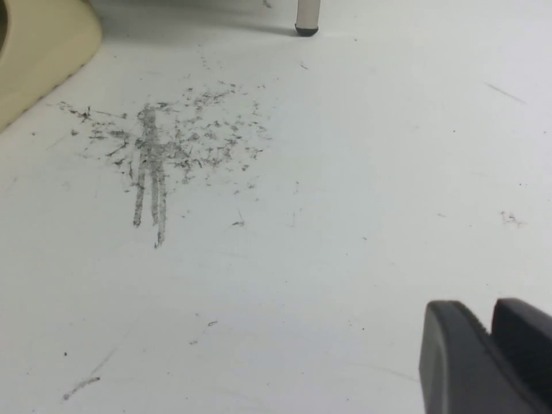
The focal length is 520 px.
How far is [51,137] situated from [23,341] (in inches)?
6.70

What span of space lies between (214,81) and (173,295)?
0.221 meters

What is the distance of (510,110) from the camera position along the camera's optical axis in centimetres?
40.6

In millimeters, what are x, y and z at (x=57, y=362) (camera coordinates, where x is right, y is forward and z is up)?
(-99, 234, -71)

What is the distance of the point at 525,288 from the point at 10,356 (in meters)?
0.255

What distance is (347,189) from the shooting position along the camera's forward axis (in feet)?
1.085

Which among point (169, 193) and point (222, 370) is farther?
point (169, 193)

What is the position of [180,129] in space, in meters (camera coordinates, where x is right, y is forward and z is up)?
(-0.069, 0.376, 0.056)

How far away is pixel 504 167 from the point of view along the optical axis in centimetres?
35.1

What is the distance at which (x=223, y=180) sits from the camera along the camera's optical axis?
333 millimetres

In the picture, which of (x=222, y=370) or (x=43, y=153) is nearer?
(x=222, y=370)

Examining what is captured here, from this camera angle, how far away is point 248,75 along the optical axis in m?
0.438

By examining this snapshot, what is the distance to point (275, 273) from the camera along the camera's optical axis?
277 mm

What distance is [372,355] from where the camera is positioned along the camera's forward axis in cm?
24.2

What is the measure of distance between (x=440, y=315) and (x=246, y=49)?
0.404 meters

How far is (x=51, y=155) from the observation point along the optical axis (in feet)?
1.139

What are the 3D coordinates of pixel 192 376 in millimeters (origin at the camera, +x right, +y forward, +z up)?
(-37, 231, -76)

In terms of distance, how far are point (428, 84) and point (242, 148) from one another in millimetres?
175

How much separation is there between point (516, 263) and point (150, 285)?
0.197 metres

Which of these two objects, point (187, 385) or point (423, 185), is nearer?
point (187, 385)

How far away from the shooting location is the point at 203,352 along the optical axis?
0.241 meters
